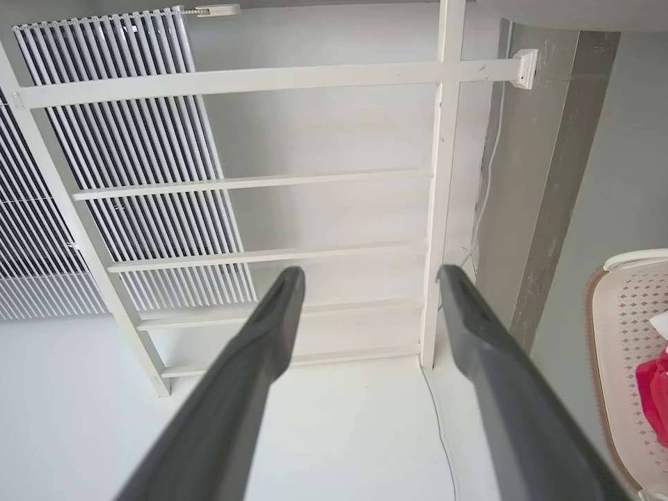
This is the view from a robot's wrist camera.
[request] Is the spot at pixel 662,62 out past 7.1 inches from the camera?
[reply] Yes.
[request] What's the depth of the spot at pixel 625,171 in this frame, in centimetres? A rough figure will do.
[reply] 51 centimetres.
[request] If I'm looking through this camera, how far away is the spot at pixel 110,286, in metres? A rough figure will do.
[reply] 0.92 metres.
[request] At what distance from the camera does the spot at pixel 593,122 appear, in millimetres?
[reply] 556 millimetres.
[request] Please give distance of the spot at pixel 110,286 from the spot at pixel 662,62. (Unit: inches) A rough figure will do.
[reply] 47 inches.
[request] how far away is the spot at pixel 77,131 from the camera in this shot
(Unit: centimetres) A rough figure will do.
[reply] 77 centimetres.
